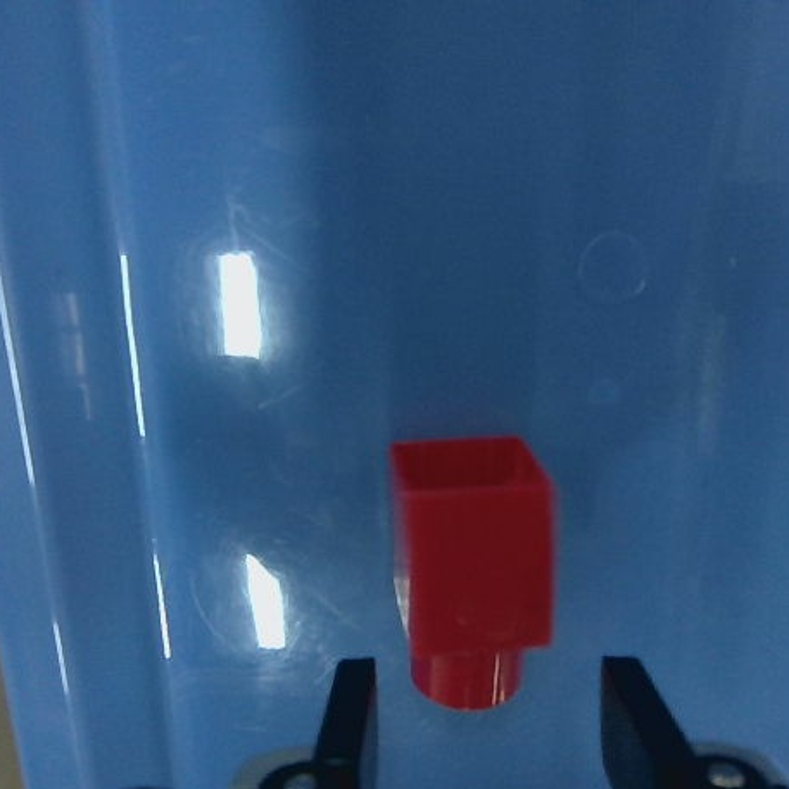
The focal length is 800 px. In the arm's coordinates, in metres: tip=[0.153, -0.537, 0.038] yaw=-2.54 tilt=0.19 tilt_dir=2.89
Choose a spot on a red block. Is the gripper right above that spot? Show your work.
Red block: at (468, 570)
Going straight down, the gripper lands at: (455, 608)
Gap right in the image ≈ -0.003 m
Gap up in the image ≈ 0.028 m
Image right, in the arm's axes = (cos(yaw), sin(yaw)) = (cos(-2.54), sin(-2.54)) = (-0.824, -0.566)
Image up, in the arm's axes = (-sin(yaw), cos(yaw)) = (0.566, -0.824)
Move = gap right × image right + gap up × image up = -0.003 × (-0.824, -0.566) + 0.028 × (0.566, -0.824) = (0.018, -0.021) m
New position = tip + move = (0.153, -0.537) + (0.018, -0.021) = (0.171, -0.558) m
Length of the move = √(0.018² + (-0.021)²) = 0.028 m
Lined up (within 0.02 m)? 0.028 ≥ 0.02, so no
